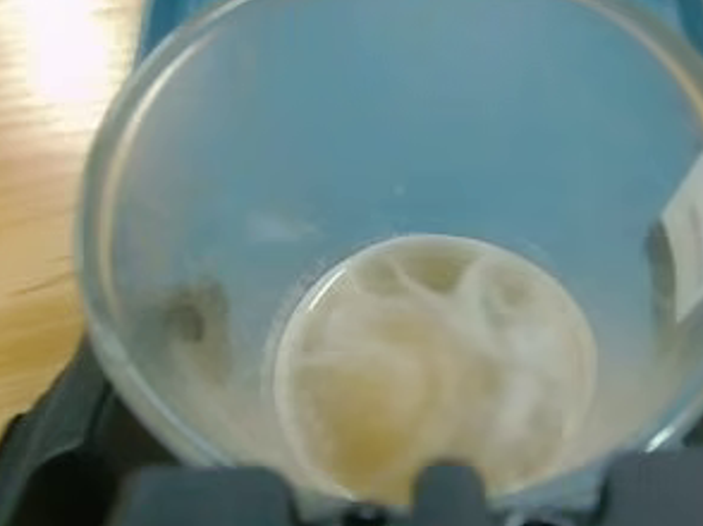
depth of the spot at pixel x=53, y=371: 18 cm
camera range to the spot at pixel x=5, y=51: 23 cm
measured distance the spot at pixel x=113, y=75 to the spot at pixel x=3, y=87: 3 cm
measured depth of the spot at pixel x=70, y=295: 19 cm
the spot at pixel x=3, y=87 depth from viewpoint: 23 cm
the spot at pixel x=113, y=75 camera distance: 23 cm
